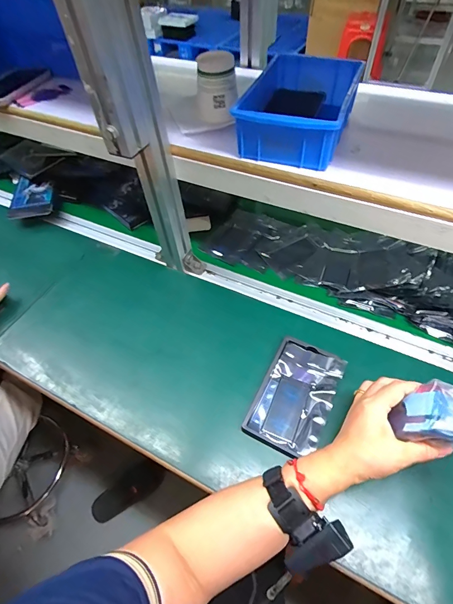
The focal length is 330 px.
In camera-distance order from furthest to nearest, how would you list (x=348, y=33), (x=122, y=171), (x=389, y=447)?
1. (x=348, y=33)
2. (x=122, y=171)
3. (x=389, y=447)

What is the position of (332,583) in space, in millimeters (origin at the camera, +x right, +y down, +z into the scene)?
(294, 783, 931)

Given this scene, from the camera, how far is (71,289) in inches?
24.31

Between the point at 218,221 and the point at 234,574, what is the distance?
0.58 m

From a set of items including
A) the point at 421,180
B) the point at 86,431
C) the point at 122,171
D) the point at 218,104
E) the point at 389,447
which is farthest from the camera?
the point at 86,431

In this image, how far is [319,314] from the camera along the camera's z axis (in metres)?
0.57

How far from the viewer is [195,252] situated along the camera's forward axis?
25.42 inches

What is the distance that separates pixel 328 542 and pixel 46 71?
0.84 meters

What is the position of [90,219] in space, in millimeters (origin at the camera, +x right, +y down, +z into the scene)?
(-322, -197, 794)

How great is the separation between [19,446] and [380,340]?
803 mm

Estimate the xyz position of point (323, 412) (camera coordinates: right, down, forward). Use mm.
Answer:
(131, 150, 453)

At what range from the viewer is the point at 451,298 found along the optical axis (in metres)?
0.52

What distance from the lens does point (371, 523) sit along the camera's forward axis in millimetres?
391

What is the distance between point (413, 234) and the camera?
40.0 cm

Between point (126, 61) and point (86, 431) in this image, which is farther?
point (86, 431)

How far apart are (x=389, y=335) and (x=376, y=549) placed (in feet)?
0.97

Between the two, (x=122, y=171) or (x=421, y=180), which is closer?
(x=421, y=180)

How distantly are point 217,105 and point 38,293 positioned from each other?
0.45 metres

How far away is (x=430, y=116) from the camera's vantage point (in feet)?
1.64

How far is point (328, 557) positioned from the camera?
1.130 ft

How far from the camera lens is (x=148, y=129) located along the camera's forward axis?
427 mm

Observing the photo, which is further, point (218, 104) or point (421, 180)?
point (421, 180)

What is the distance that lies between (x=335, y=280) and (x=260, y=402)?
0.26 meters
